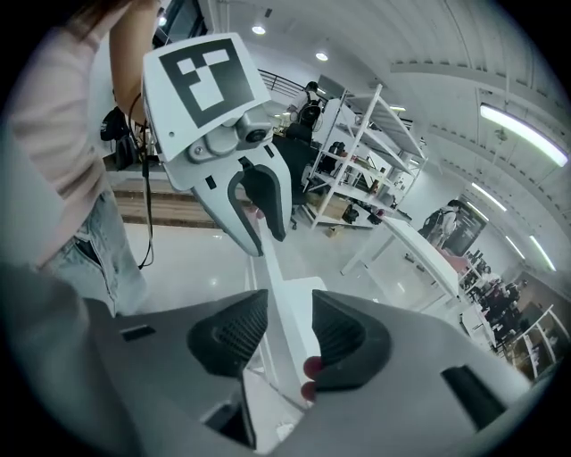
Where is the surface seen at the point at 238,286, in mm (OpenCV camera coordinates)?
(-375, 506, 966)

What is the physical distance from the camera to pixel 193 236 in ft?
3.757

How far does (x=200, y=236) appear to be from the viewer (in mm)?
1181

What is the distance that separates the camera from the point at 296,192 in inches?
67.27

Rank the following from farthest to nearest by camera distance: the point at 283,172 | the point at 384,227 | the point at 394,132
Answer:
the point at 394,132, the point at 384,227, the point at 283,172

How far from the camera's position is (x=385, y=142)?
4833mm

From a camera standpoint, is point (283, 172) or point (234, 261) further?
point (234, 261)

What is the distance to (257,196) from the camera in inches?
6.96

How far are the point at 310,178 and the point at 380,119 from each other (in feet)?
5.057

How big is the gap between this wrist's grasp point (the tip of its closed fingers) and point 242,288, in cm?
103.3

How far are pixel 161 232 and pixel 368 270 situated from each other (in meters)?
2.448

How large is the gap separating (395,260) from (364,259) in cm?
96.7

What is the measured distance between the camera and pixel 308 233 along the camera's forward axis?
6.044 feet

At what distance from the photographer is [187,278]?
0.860m

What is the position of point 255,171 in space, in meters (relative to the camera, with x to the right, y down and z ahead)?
(-0.034, -0.056, 0.140)

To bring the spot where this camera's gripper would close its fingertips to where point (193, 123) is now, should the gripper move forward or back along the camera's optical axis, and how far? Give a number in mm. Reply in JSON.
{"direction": "back", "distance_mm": 39}

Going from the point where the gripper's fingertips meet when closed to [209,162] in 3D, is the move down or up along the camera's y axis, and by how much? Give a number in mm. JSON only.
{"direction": "up", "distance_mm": 102}

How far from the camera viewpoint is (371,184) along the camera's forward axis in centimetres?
558.7

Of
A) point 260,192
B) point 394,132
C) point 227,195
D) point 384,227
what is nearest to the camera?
point 227,195

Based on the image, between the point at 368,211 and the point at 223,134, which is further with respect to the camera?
the point at 368,211

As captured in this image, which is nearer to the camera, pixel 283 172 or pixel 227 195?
pixel 227 195

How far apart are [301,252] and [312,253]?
6.03 inches

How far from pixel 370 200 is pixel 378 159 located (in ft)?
16.360

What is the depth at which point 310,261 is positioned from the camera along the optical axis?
4.688 ft

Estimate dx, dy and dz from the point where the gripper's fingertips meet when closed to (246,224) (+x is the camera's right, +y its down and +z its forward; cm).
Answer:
(-3.1, -5.1, 1.8)

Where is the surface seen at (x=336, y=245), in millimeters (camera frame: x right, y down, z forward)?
(716, 329, 1823)

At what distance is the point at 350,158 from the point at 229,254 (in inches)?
65.18
